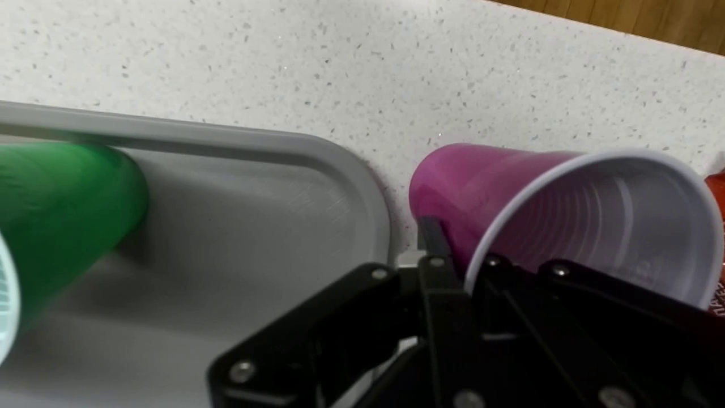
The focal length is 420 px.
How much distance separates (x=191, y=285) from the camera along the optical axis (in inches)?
10.13

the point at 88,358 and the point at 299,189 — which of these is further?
the point at 88,358

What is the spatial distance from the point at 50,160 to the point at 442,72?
0.193m

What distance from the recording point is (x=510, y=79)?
23.5 cm

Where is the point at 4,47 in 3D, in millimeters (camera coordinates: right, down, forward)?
(-194, -85, 224)

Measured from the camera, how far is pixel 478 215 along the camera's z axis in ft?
0.430

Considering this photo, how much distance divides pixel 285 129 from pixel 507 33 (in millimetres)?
134

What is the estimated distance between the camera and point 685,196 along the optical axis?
131mm

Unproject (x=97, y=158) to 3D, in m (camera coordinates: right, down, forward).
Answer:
(-0.134, -0.023, 0.208)

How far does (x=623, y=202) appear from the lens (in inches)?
5.93

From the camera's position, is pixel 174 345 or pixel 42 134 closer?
pixel 42 134

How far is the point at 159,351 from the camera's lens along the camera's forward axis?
0.267 m

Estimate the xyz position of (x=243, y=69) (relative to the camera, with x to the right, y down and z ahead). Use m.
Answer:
(-0.067, -0.075, 0.230)

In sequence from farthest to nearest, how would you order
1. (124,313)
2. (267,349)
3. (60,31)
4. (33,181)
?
1. (124,313)
2. (60,31)
3. (33,181)
4. (267,349)

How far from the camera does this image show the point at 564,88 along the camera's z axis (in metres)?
0.236

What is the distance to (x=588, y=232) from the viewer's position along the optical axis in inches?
6.63

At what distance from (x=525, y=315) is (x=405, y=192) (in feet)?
0.509

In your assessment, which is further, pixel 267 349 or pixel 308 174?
pixel 308 174

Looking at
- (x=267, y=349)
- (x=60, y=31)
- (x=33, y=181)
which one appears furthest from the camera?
(x=60, y=31)

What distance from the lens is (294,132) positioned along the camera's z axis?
23.9 centimetres

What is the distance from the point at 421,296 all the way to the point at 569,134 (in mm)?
182

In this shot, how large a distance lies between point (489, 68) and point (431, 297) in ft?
0.563

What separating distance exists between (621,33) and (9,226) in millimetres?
292
